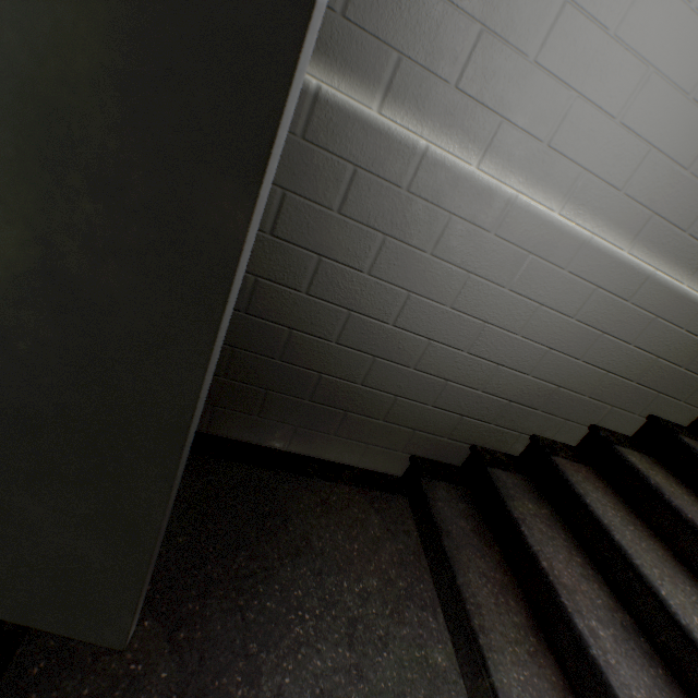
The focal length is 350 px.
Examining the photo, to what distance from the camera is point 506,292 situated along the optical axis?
152 cm

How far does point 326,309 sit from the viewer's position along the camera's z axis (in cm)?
146

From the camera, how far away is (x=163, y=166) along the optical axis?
43 cm

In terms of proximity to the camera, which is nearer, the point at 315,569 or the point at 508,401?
the point at 315,569

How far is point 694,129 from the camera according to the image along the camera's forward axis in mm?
1278

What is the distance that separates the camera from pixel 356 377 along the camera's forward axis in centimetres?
164

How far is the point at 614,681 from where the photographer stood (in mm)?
1077

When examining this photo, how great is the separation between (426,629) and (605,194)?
5.95 ft

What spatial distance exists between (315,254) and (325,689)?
142cm

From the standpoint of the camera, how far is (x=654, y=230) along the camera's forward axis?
1.45 m

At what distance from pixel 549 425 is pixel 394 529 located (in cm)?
104

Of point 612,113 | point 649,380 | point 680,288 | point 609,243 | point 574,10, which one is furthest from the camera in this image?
point 649,380

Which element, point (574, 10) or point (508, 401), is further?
point (508, 401)

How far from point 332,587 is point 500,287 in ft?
4.52

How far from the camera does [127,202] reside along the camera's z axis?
451 mm

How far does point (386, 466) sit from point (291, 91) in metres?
1.85

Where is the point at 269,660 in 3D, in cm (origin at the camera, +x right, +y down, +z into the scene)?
(-24, 94, 106)

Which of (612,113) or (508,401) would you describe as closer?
(612,113)

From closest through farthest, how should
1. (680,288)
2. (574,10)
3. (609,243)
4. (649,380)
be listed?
(574,10) < (609,243) < (680,288) < (649,380)

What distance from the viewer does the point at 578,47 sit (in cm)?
112

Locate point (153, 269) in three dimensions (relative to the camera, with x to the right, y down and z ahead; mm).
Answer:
(-274, -111, 488)

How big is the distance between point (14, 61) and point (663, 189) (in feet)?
6.28

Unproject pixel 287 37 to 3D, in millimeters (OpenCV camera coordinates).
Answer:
(-66, -333, 373)
